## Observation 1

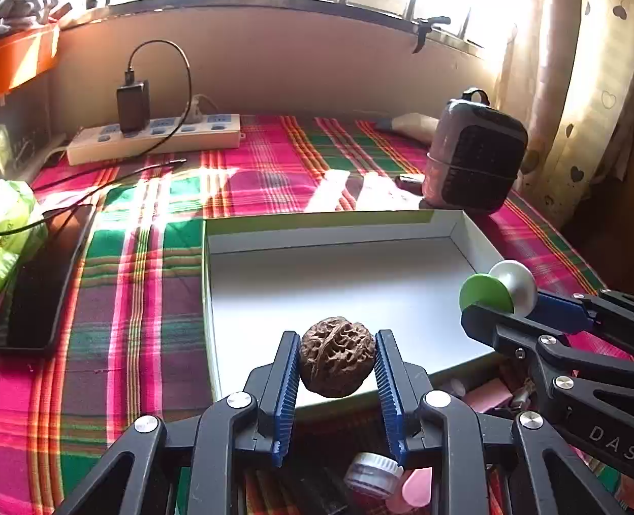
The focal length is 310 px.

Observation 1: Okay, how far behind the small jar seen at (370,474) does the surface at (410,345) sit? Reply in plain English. Roughly 8.5 cm farther from the camera.
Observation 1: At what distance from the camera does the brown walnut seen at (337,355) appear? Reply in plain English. It's 10.0 cm away.
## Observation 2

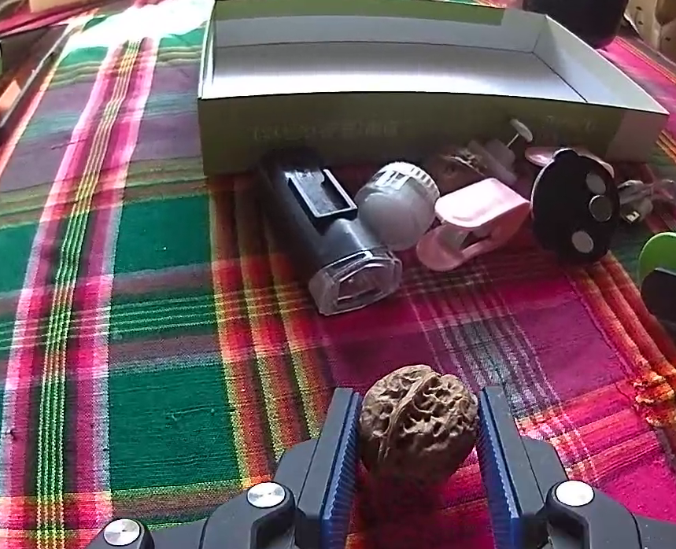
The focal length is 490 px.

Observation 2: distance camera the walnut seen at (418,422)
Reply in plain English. The walnut seen at (418,422) sits about 10.0 cm away.
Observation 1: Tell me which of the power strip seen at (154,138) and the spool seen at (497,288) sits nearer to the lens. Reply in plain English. the spool
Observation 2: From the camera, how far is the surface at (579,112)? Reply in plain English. Roughly 20.1 cm.
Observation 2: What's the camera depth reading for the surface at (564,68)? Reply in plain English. 29.3 cm or so.
